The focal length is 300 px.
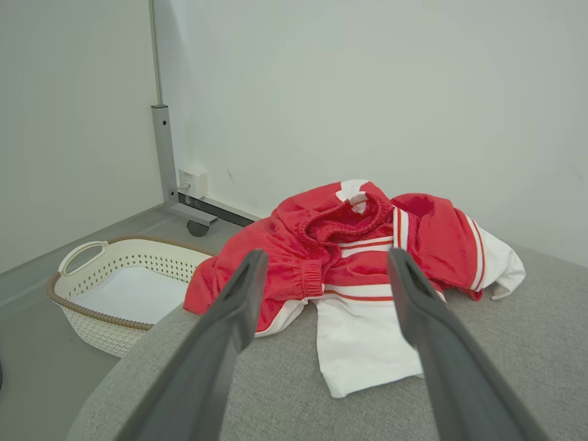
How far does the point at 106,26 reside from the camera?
62.7 centimetres

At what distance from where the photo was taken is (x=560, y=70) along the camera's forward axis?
48.0 centimetres

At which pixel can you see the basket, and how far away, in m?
(111,281), 0.695 m

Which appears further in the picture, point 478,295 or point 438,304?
point 478,295

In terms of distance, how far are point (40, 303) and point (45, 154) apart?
1.052 ft

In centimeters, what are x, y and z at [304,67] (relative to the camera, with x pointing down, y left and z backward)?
(-36.0, -2.3, -70.1)

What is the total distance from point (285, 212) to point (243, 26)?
0.614m

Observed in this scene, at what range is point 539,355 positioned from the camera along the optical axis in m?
0.226

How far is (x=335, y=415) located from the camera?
7.54 inches

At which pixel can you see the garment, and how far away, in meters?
(351,258), 0.263 meters

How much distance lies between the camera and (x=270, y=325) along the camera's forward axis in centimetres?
23.1

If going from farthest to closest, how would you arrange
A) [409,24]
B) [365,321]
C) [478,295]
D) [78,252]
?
[78,252] → [409,24] → [478,295] → [365,321]

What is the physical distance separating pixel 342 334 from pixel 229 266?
0.349 feet

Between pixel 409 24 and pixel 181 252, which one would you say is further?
pixel 181 252

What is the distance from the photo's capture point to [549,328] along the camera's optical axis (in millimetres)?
249

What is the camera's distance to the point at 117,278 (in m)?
0.704

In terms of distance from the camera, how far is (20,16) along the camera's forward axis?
0.504m

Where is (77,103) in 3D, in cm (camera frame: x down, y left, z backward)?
(-24.4, 45.1, -64.6)

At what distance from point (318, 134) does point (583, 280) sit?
0.595 meters
